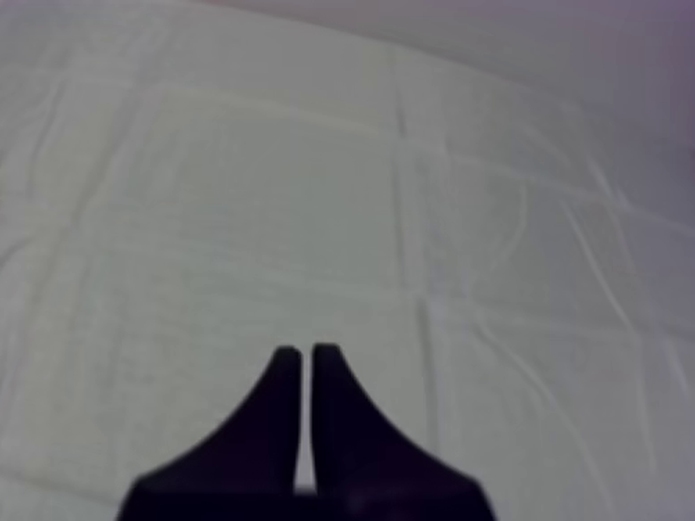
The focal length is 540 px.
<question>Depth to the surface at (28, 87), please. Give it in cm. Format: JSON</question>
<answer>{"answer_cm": 40.7}</answer>
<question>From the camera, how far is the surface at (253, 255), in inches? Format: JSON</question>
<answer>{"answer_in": 13.7}</answer>
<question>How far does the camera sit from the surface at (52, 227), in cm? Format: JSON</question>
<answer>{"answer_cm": 31.9}</answer>
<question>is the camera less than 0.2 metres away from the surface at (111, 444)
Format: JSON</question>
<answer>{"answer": false}</answer>
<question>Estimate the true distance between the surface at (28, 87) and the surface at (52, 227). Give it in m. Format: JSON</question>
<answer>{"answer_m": 0.185}</answer>
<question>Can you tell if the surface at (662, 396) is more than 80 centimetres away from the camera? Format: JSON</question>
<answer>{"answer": false}</answer>
